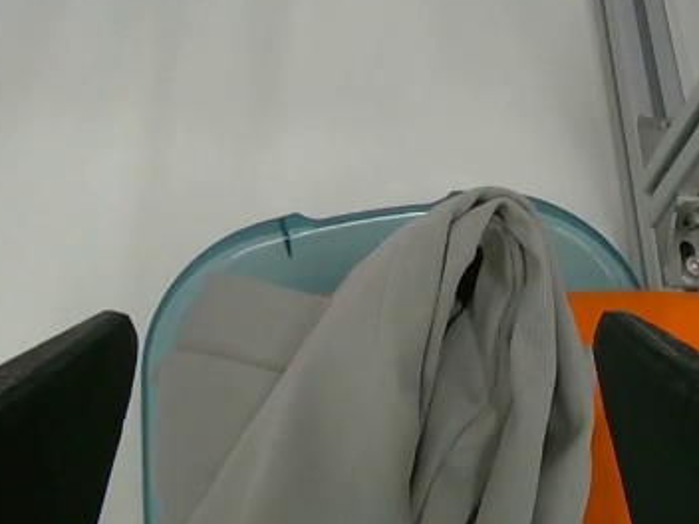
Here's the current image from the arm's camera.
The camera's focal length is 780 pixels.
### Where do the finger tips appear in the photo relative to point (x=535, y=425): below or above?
above

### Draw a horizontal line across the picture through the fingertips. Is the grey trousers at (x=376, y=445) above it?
no

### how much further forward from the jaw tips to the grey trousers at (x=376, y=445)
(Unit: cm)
2.2

